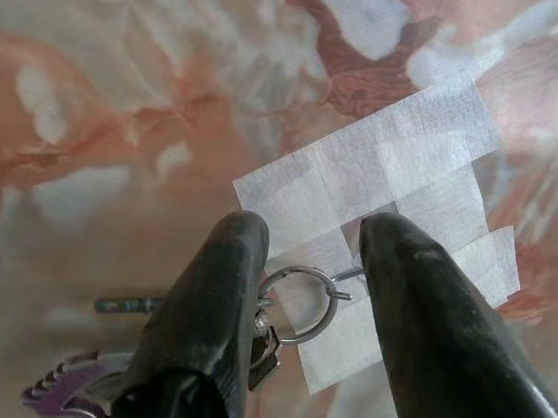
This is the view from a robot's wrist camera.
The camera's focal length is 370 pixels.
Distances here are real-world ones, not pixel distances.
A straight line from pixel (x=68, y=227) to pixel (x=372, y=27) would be 5.3in long.
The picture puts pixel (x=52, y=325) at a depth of 5.2in.
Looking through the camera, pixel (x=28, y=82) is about 4.7in away.
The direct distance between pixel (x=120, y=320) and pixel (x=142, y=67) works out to 3.6in.
